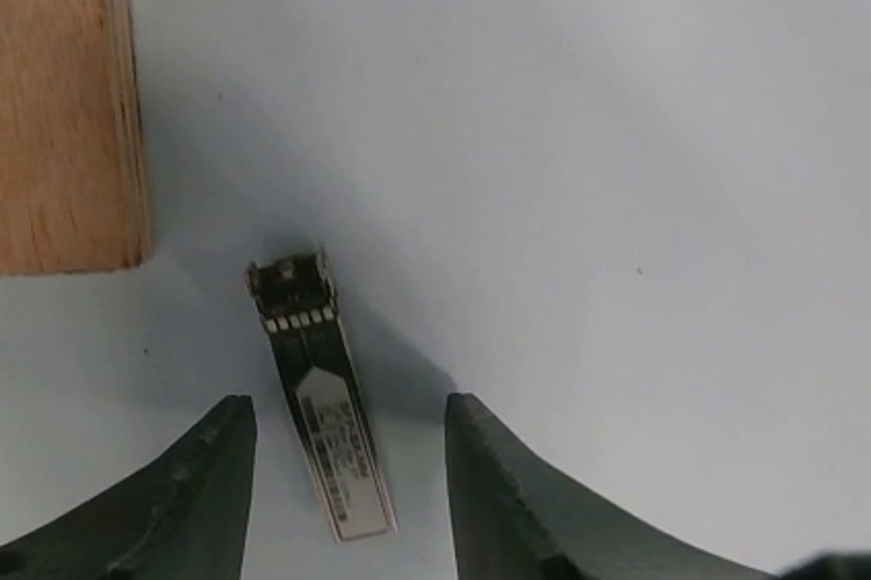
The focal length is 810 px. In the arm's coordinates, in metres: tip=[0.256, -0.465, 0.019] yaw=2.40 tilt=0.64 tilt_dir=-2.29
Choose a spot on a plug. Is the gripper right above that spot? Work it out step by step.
Plug: pixel (320, 395)
Going straight down, the gripper lands at: (347, 412)
Offset right in the picture ≈ -0.005 m
Offset up in the picture ≈ 0.004 m
Picture right, in the arm's axes = (cos(yaw), sin(yaw)) = (cos(2.40), sin(2.40)) = (-0.737, 0.675)
Picture up, in the arm's axes = (-sin(yaw), cos(yaw)) = (-0.675, -0.737)
Move = offset right · picture right + offset up · picture up = -0.005 · (-0.737, 0.675) + 0.004 · (-0.675, -0.737) = (0.001, -0.006) m
Goal = tip + move = (0.256, -0.465) + (0.001, -0.006) = (0.257, -0.471) m
Length of the move = √(0.001² + (-0.006)²) = 0.006 m
Lined up (within 0.02 m)? 0.006 < 0.02, so yes
